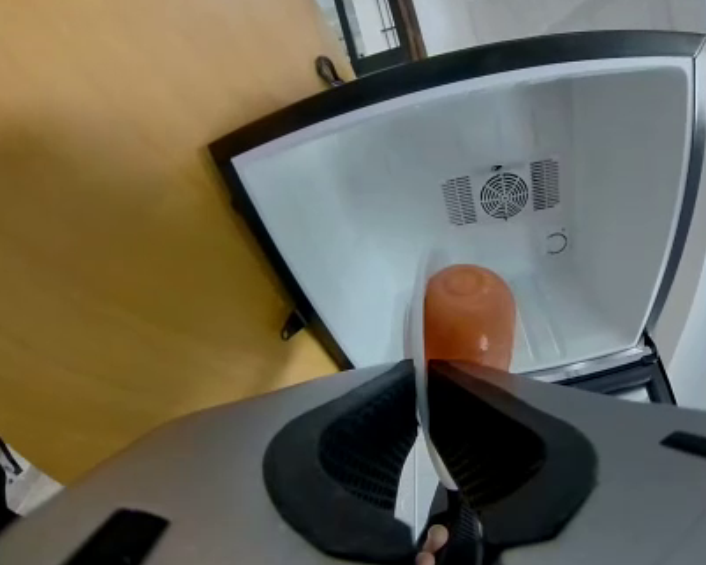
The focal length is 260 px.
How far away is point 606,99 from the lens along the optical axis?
0.542ft

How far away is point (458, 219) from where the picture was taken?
43.2 cm

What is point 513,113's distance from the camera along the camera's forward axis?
11.26 inches

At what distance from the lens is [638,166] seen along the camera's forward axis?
0.162 meters

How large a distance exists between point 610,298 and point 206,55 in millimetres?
681

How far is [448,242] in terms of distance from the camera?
1.540 ft

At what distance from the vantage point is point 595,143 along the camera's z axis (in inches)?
8.97

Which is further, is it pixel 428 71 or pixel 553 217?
pixel 553 217

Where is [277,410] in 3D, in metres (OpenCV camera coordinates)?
(-0.025, 0.041, 0.085)

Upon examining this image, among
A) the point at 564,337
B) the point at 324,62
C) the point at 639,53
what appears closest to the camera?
the point at 639,53

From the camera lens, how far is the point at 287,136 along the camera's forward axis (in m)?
0.202

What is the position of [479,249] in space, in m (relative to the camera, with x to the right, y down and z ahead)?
(0.238, -0.059, 0.461)

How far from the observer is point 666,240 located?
155 millimetres

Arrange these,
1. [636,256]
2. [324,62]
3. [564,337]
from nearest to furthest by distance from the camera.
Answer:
1. [636,256]
2. [564,337]
3. [324,62]

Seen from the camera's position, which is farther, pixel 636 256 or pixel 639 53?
pixel 636 256

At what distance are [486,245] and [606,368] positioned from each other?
11.48 inches

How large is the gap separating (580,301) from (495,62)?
0.418 metres

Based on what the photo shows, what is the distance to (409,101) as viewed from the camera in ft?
0.522

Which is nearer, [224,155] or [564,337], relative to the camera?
[224,155]

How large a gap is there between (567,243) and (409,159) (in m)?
0.347

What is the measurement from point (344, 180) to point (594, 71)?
0.383 metres

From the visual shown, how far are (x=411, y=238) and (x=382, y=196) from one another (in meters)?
0.100

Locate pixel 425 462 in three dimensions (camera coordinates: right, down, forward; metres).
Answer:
(0.088, 0.260, 0.346)
